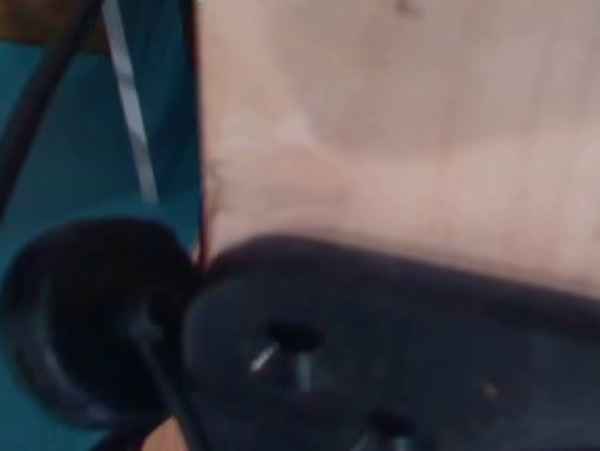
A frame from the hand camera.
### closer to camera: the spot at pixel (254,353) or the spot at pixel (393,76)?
the spot at pixel (393,76)

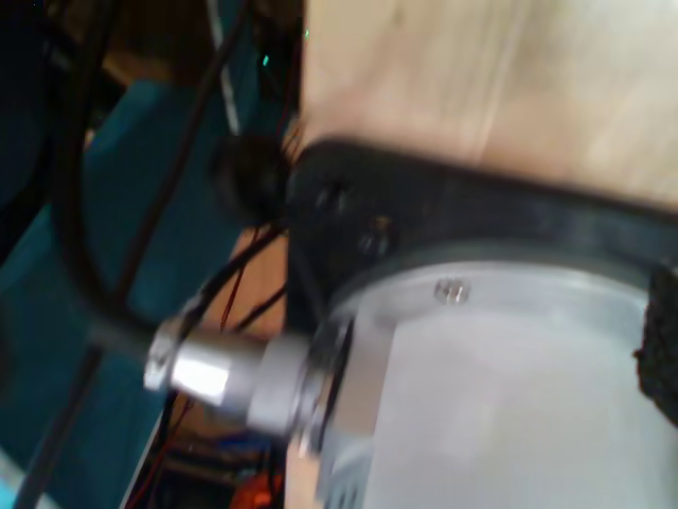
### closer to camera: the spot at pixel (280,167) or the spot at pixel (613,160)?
the spot at pixel (613,160)

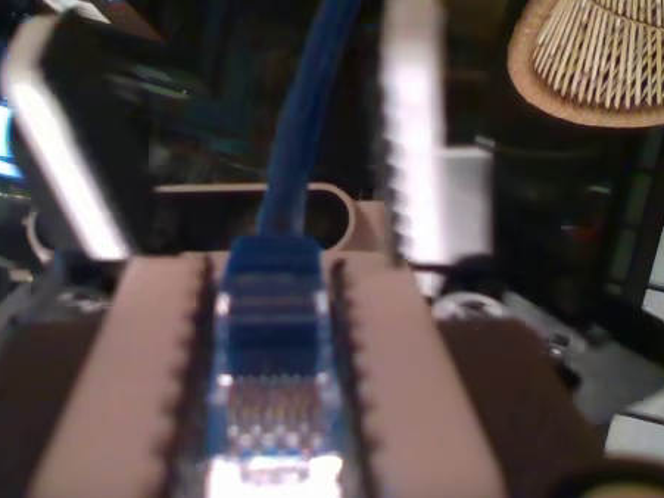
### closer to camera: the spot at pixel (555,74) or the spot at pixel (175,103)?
the spot at pixel (555,74)

